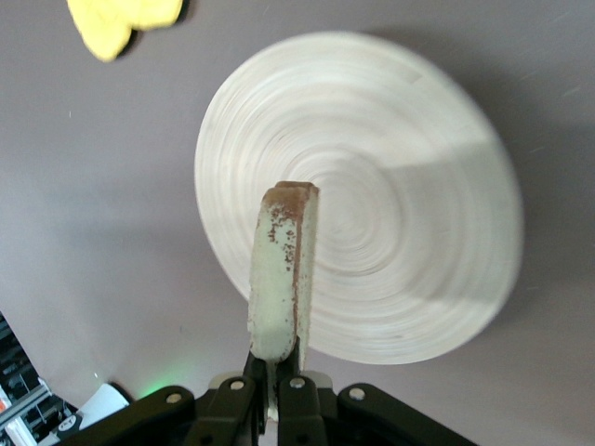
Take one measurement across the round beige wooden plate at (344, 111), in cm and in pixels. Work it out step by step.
Physical size ≈ 29.1 cm
Opposite edges: (218, 91), (502, 303)
Apparent size = sqrt((502 - 218)^2 + (303 - 91)^2) = 354 px
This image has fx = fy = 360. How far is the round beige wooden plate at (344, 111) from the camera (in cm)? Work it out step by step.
Depth = focal length * physical size / apparent size = 360 * 29.1 / 354 = 29.6 cm
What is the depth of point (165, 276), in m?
0.567
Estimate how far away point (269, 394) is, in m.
0.136
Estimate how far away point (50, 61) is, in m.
0.502
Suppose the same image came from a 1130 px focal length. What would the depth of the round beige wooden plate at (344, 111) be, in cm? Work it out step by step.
Depth = focal length * physical size / apparent size = 1130 * 29.1 / 354 = 92.9 cm
